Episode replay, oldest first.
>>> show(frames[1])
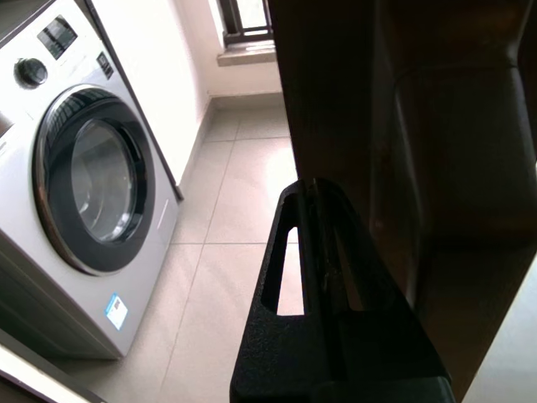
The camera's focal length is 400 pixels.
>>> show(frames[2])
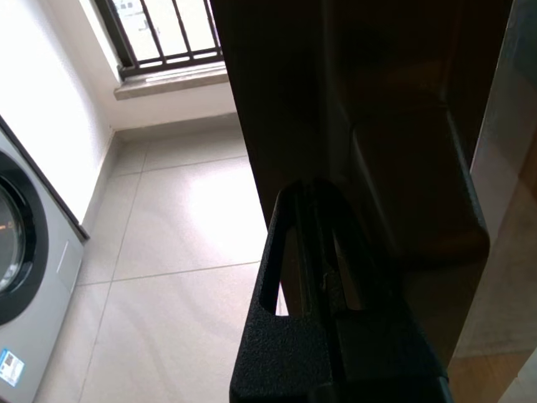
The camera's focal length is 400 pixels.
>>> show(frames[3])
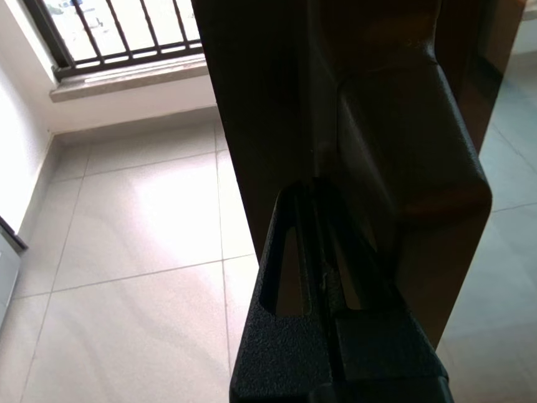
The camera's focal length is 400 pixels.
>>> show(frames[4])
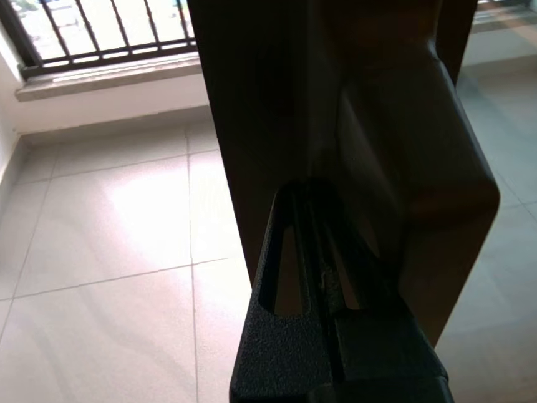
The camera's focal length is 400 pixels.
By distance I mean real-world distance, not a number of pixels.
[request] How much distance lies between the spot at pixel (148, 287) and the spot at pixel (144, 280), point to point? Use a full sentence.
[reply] The real-world distance between the spot at pixel (148, 287) and the spot at pixel (144, 280) is approximately 30 mm.
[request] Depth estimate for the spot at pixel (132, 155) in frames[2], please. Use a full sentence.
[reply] The depth at the spot at pixel (132, 155) in frames[2] is 1961 mm.
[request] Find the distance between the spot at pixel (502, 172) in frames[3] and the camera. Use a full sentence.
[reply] The depth at the spot at pixel (502, 172) in frames[3] is 1487 mm.
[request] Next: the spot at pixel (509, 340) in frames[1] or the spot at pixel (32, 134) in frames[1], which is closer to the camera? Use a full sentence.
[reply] In the depth comparison of the spot at pixel (509, 340) in frames[1] and the spot at pixel (32, 134) in frames[1], the closer one is the spot at pixel (32, 134) in frames[1].
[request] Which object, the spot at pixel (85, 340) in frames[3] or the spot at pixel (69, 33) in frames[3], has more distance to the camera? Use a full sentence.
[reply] Between the spot at pixel (85, 340) in frames[3] and the spot at pixel (69, 33) in frames[3], the one lying at greater depth is the spot at pixel (69, 33) in frames[3].
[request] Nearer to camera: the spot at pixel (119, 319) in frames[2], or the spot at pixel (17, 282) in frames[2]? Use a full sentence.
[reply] Comparing how far the spot at pixel (119, 319) in frames[2] and the spot at pixel (17, 282) in frames[2] are from the camera, the nearer is the spot at pixel (17, 282) in frames[2].
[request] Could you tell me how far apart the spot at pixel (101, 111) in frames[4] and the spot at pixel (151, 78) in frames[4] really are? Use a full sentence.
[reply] Between the spot at pixel (101, 111) in frames[4] and the spot at pixel (151, 78) in frames[4], the distance is 297 mm.
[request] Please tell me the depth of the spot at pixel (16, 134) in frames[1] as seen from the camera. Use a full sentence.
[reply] Relative to the camera, the spot at pixel (16, 134) in frames[1] sits at a depth of 828 mm.
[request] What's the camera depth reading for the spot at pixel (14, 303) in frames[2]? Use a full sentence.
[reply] Seen from the camera, the spot at pixel (14, 303) in frames[2] lies at a depth of 1129 mm.
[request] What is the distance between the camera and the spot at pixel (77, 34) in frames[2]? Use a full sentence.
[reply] Relative to the camera, the spot at pixel (77, 34) in frames[2] sits at a depth of 1747 mm.
